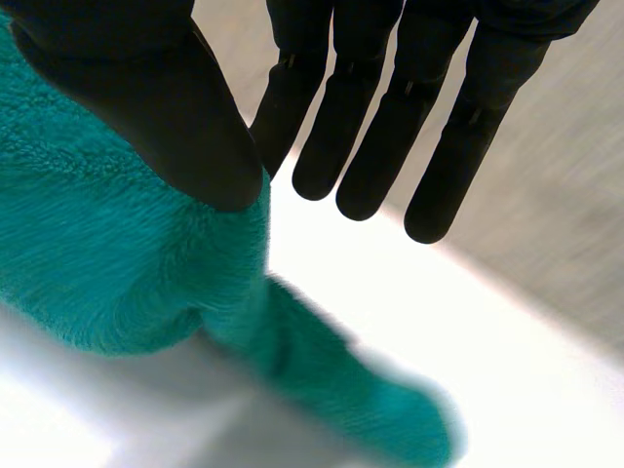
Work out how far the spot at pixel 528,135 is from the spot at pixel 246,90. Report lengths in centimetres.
51.7
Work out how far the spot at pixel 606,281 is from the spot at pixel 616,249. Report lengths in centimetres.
4.9
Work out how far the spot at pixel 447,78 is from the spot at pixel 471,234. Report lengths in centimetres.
24.9
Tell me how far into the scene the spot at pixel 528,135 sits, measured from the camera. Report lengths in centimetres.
55.4
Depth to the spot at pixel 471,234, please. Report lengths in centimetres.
62.2
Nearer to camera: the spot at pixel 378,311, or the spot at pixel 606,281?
spot at pixel 378,311
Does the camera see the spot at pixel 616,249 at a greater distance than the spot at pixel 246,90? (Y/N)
N
